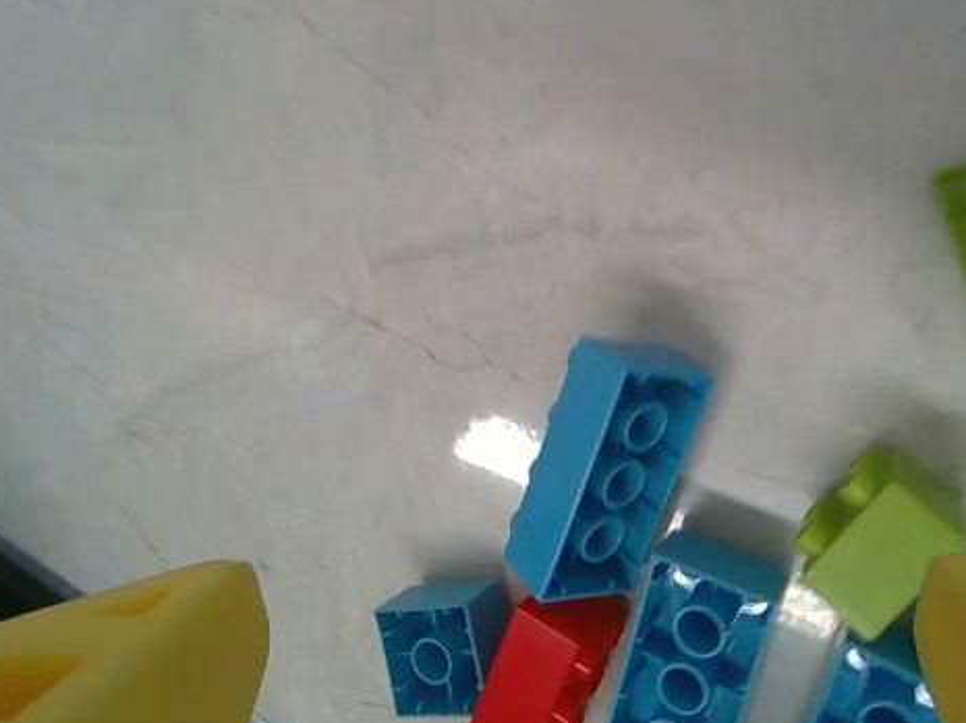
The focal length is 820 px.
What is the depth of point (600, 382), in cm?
19.1
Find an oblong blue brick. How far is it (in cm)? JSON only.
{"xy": [610, 467], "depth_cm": 19.8}
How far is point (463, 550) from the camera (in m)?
0.25
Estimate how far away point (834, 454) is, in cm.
20.3
